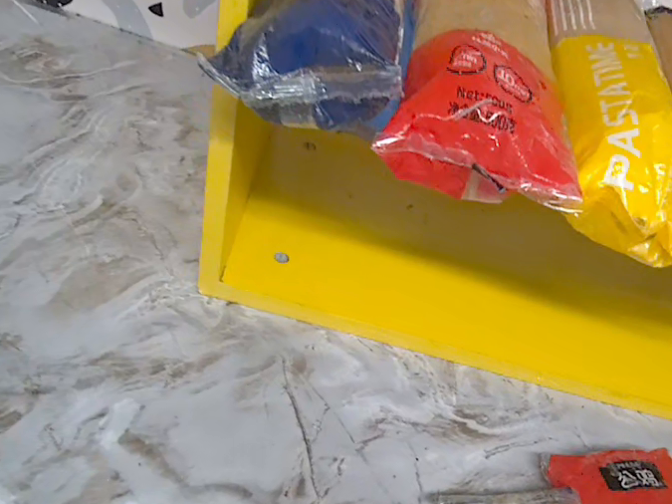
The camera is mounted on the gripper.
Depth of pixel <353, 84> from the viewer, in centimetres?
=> 28.5
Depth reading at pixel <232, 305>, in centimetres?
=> 42.7
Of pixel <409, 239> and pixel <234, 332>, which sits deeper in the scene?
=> pixel <409, 239>
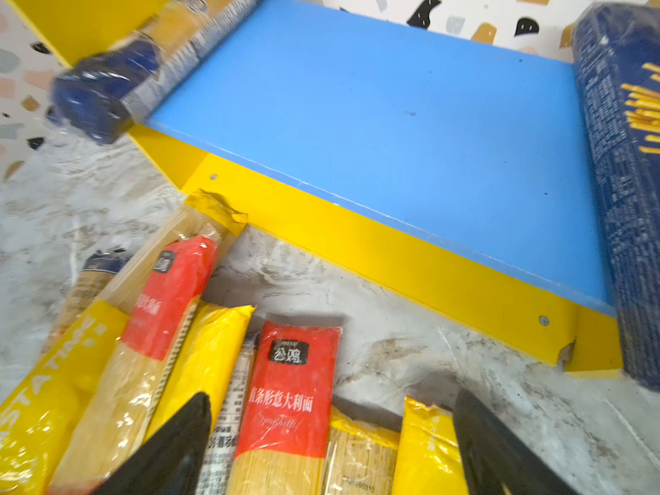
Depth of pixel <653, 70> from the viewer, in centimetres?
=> 17.7
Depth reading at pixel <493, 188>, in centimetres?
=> 19.6
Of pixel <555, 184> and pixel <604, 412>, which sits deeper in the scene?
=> pixel <604, 412>
